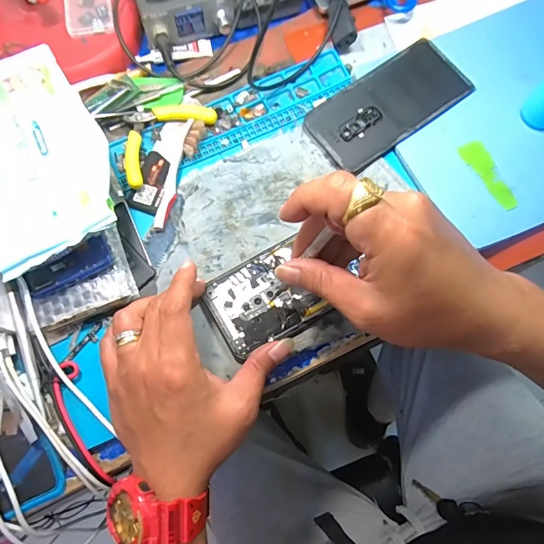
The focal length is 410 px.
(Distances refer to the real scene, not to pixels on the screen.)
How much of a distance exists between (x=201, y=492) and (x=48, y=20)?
17.67 inches

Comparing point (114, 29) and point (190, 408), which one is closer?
point (190, 408)

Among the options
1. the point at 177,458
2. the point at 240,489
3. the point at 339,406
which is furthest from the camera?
the point at 339,406

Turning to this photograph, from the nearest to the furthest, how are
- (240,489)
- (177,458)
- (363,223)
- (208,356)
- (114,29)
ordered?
(363,223) < (177,458) < (208,356) < (114,29) < (240,489)

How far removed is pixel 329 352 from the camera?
337 millimetres

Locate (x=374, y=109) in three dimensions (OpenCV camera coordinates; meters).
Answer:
(0.093, -0.147, 0.388)

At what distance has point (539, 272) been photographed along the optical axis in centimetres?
117.8

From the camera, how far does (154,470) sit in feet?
0.871

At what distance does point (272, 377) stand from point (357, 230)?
0.166 m

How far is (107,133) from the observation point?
0.391m

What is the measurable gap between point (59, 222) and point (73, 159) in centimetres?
5.2

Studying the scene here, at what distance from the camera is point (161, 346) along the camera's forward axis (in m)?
0.269

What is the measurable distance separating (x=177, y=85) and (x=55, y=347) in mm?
264

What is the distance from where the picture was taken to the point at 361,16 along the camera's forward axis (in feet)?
1.469

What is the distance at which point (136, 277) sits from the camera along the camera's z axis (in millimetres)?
337

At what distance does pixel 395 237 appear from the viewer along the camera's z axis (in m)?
0.205

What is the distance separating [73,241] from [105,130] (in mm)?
146

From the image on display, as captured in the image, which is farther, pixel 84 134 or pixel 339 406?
pixel 339 406

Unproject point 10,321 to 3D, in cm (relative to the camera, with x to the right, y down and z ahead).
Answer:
(-21.4, 4.1, 32.3)

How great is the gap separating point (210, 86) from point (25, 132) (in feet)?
0.558

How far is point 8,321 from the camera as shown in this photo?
32.2 centimetres

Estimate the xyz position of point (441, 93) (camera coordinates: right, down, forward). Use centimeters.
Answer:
(15.7, -16.5, 39.9)
